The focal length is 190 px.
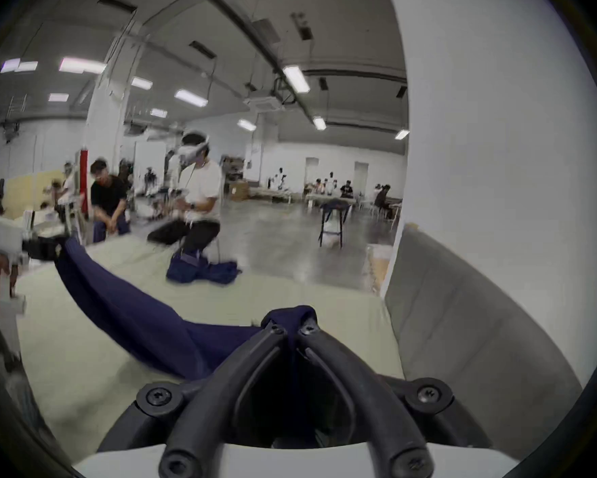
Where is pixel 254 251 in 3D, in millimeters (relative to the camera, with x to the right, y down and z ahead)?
(-604, 169, 2630)

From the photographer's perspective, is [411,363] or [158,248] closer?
[411,363]

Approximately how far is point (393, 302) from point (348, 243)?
2.719m

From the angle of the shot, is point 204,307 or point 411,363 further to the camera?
point 204,307

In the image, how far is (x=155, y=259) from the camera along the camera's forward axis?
943mm

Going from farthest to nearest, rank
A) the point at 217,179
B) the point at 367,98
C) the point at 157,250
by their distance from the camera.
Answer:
1. the point at 367,98
2. the point at 217,179
3. the point at 157,250

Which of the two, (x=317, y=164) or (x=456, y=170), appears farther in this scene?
(x=317, y=164)

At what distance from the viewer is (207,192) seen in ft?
4.350

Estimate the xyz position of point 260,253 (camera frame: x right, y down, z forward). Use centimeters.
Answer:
(-51.8, 19.6, 256.4)

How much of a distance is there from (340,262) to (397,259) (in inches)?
70.41

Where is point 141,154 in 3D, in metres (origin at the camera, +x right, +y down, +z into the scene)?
(-4.201, -2.234, 3.662)

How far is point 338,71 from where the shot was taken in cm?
318.8

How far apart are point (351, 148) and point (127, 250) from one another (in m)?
8.641

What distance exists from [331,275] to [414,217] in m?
1.345

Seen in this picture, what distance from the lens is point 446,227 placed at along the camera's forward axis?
1.912 feet

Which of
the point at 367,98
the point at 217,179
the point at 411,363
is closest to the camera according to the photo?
the point at 411,363

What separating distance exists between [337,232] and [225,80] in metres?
7.898

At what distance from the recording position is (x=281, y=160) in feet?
27.611

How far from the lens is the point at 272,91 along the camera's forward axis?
4.344m

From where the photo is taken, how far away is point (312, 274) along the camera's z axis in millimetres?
2130

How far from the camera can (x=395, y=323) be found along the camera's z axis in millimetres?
641

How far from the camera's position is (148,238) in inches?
47.80

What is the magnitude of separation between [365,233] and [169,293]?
4.203 metres
